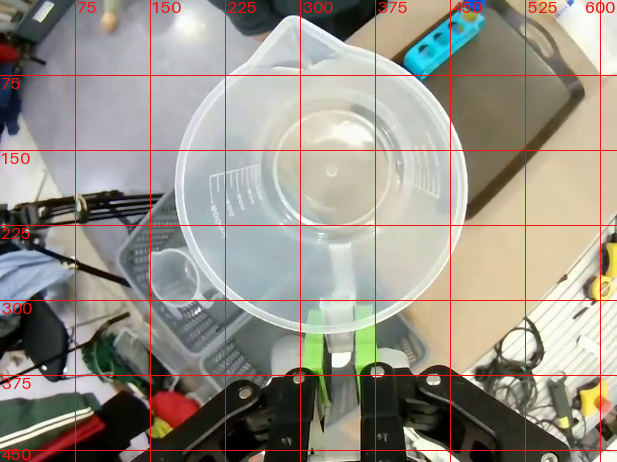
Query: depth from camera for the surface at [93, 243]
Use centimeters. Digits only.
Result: 172.9
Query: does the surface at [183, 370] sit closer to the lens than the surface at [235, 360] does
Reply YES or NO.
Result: NO
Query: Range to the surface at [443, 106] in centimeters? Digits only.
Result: 55.2
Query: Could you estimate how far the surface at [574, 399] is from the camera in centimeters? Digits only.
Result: 66.1
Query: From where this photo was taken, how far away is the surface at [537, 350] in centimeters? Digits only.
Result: 68.1
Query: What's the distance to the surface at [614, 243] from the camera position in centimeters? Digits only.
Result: 60.9
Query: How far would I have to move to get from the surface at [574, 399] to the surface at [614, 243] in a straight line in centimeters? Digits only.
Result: 42.0
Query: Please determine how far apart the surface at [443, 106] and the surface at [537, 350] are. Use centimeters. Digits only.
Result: 60.0
